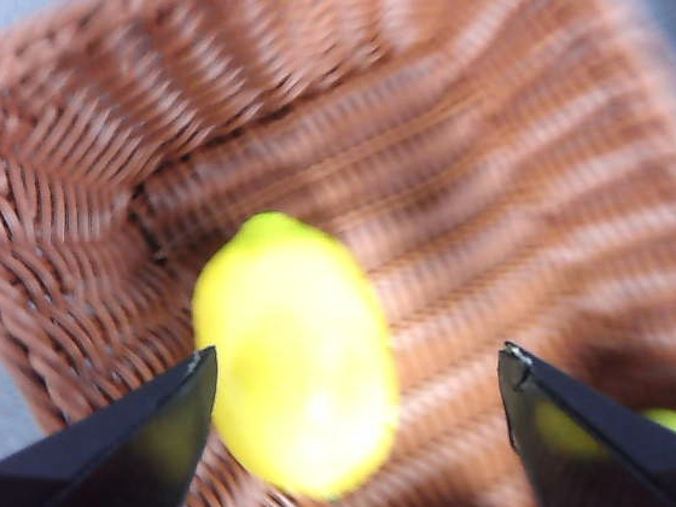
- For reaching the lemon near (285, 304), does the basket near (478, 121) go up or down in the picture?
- Down.
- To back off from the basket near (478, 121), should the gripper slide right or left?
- Left.
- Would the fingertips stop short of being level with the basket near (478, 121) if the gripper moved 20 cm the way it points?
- No.
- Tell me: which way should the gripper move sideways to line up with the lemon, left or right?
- Left.
